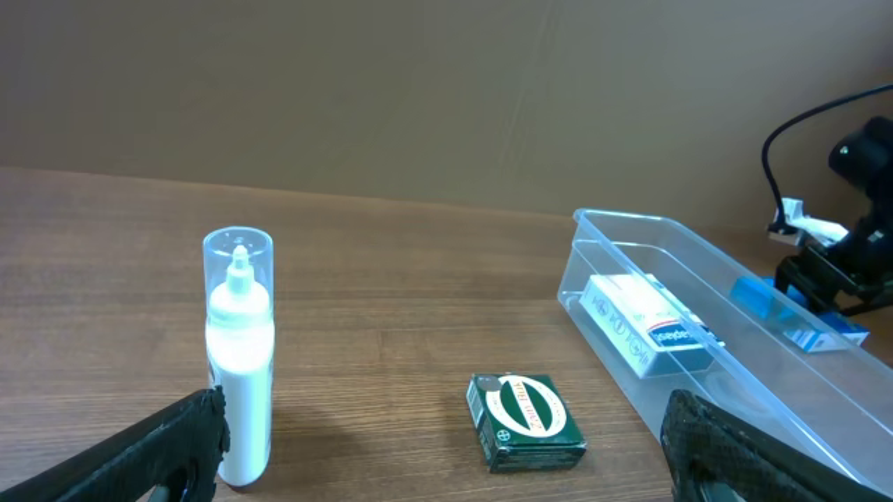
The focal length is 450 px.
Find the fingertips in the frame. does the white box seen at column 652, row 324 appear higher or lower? Higher.
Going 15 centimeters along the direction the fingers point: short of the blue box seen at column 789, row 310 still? Yes.
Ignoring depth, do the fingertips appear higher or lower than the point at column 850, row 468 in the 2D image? Higher.
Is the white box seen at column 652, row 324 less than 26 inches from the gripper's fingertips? Yes.
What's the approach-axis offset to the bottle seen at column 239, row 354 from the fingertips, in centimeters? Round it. ~9 centimeters.
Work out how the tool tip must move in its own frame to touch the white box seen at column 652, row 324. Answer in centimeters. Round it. Right: 16 centimeters / down: 13 centimeters / forward: 22 centimeters.
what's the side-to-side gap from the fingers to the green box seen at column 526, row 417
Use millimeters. Right: 52 millimeters.
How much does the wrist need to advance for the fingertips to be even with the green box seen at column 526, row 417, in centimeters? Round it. ~15 centimeters.
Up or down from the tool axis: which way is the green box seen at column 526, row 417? Down.
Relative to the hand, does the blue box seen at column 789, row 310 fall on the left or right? Right.
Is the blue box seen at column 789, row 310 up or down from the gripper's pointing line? Down.
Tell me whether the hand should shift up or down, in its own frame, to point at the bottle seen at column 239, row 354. Down.
